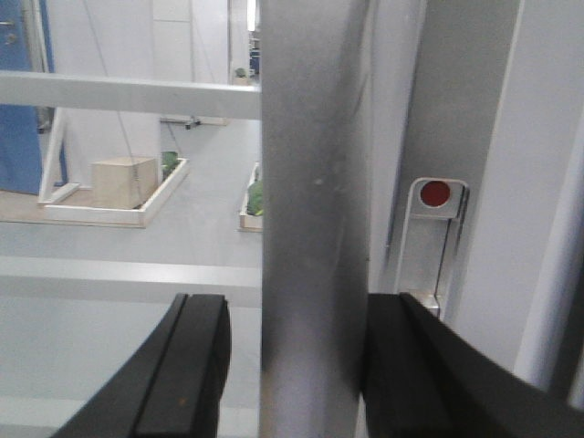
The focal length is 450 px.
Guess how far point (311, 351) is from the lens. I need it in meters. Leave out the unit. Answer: 0.09
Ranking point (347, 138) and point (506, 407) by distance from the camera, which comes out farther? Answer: point (347, 138)
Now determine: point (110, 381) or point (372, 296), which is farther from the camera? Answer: point (372, 296)
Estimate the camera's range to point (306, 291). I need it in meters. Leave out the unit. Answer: 0.09
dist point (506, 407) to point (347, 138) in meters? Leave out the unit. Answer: 0.05
